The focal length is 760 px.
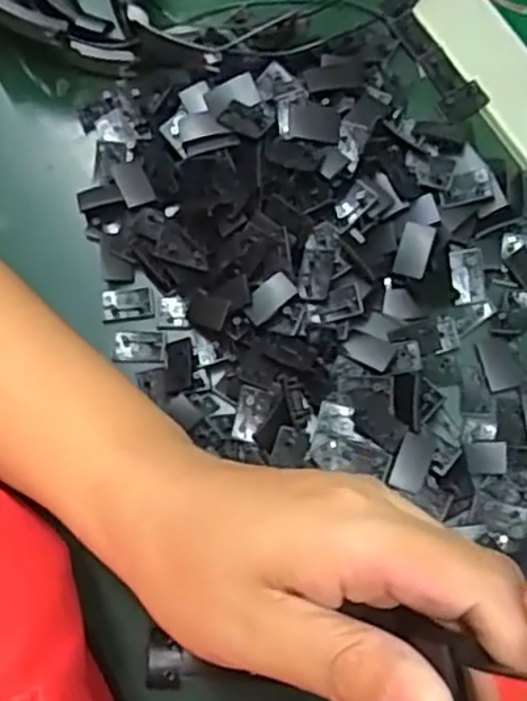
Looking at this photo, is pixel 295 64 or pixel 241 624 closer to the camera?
pixel 241 624

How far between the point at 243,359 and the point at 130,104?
0.498ft

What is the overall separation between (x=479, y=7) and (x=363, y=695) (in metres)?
0.377

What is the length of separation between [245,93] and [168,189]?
2.35 inches

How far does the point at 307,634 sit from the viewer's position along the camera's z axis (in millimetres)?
185

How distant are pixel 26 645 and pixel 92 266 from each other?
21.2 cm

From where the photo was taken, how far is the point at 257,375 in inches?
13.99

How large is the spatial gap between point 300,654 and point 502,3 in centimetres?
38.0

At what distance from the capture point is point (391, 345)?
34.7cm

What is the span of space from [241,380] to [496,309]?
5.07 inches

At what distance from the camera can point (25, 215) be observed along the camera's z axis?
1.319 feet

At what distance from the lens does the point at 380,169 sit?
0.374 meters

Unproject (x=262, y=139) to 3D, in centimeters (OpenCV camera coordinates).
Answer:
(0.0, -9.9, 37.0)

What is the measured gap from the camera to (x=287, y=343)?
0.354m

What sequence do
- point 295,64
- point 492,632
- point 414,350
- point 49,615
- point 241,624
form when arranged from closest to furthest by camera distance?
point 492,632
point 241,624
point 49,615
point 414,350
point 295,64

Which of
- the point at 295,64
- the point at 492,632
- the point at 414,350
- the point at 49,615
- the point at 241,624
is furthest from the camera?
the point at 295,64

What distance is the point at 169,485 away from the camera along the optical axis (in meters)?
0.222

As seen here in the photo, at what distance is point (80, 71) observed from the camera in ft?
1.383

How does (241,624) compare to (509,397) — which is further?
(509,397)

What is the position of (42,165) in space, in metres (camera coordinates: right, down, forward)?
(-0.114, -0.094, 0.411)

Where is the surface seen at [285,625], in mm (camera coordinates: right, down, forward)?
(6, 70, 187)

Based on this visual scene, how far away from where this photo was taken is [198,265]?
37.0 cm
